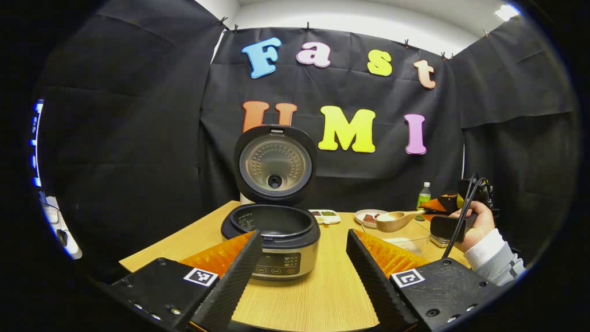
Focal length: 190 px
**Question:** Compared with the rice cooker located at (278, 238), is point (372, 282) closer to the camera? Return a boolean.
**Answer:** true

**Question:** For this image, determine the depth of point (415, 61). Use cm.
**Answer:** Maybe 83.5 centimetres.

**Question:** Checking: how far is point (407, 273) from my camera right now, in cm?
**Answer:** Roughly 6.4 centimetres.

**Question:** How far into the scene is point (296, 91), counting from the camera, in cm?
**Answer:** Estimated at 100.2 centimetres.

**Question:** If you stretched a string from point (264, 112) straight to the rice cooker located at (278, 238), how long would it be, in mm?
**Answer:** It comes to 856 millimetres.

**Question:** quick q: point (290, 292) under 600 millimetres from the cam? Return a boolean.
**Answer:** true

